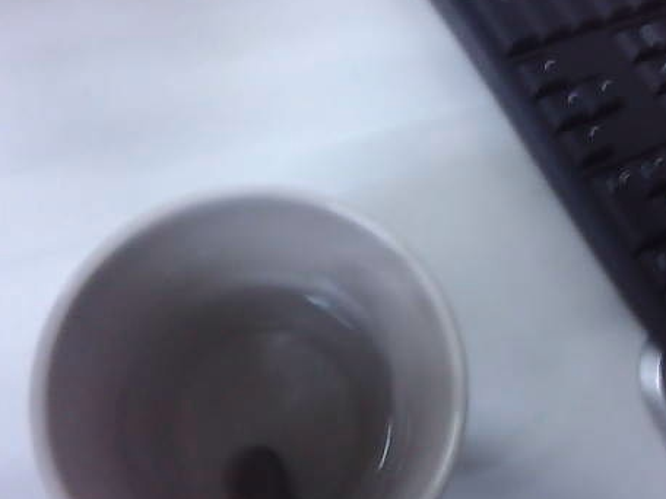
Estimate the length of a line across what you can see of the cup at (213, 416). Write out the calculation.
True span: about 8.1 cm
Endpoints: (60, 497), (433, 301)
Span in the image = sqrt((433 - 60)^2 + (497 - 301)^2) = 421 px
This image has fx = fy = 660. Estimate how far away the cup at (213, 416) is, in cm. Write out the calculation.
Depth = focal length * true span / span in the image = 660 * 8.1 / 421 = 12.7 cm
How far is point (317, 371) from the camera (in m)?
0.212
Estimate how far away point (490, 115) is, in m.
0.318
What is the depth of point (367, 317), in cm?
17.7
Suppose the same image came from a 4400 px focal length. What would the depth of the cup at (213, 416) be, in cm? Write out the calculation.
Depth = focal length * true span / span in the image = 4400 * 8.1 / 421 = 84.7 cm
